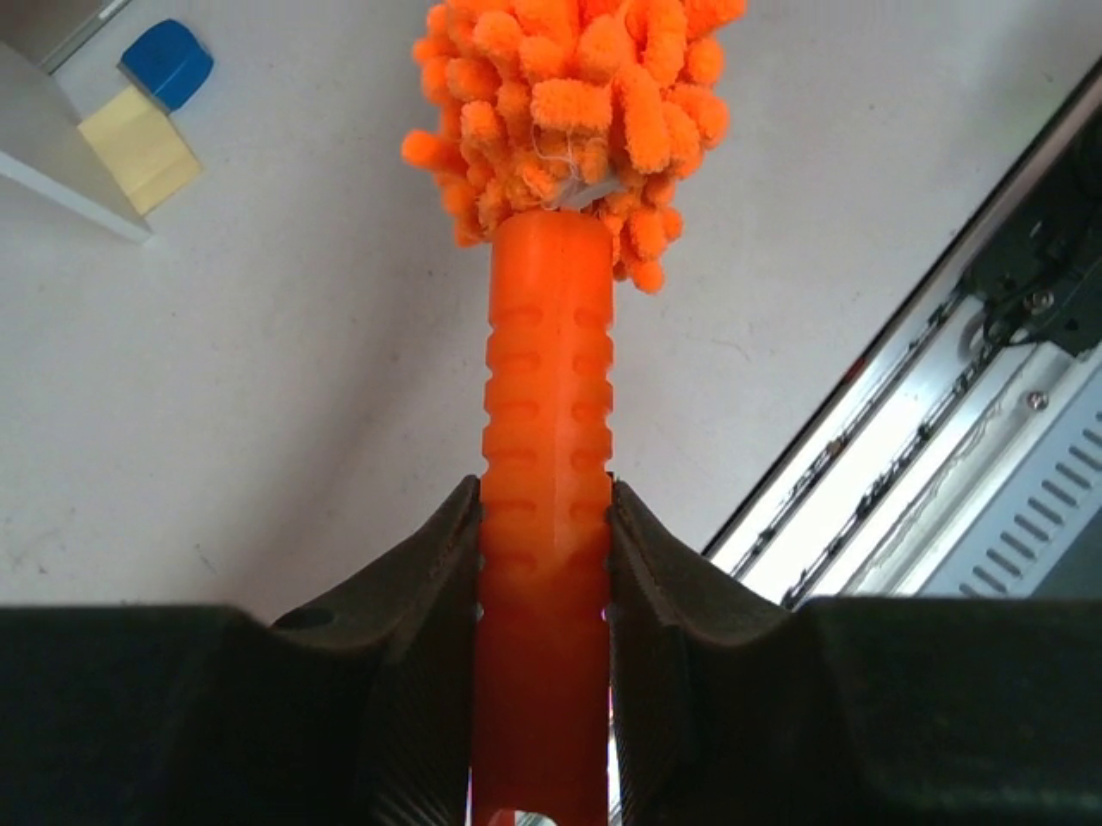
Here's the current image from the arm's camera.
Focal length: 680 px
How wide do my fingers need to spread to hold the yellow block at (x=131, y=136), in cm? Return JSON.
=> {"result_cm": 5}
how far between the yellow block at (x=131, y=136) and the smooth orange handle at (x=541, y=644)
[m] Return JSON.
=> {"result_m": 0.47}
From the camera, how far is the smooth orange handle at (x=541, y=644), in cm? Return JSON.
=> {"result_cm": 12}
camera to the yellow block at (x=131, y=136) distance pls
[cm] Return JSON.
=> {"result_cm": 44}
